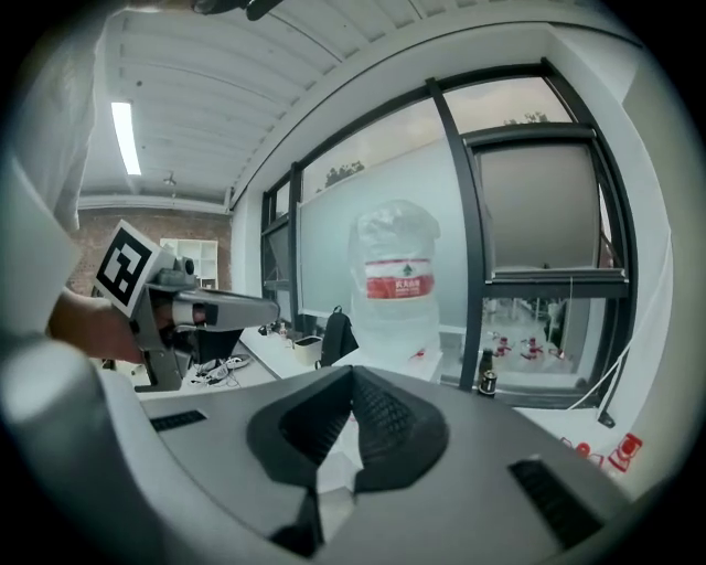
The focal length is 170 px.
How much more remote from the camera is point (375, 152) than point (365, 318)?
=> 679 mm.
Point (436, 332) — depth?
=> 438 mm.
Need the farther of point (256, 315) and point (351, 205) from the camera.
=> Point (351, 205).
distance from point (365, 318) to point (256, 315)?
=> 335 mm.
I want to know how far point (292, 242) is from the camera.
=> 1770 mm.
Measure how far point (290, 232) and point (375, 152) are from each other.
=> 1190 mm.
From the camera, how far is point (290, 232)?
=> 1755 mm.
